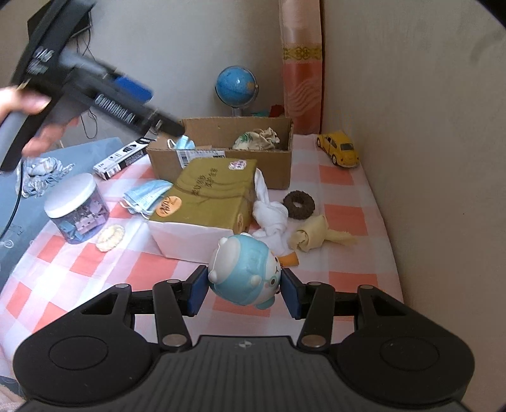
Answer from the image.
| true width of the blue-and-white plush toy | 4.1 cm |
| the cardboard box at column 220, row 133 distance from lens | 43.7 cm |
| the yellow toy car depth value | 38.3 cm |
| the blue-and-white plush toy distance to camera | 12.3 cm |
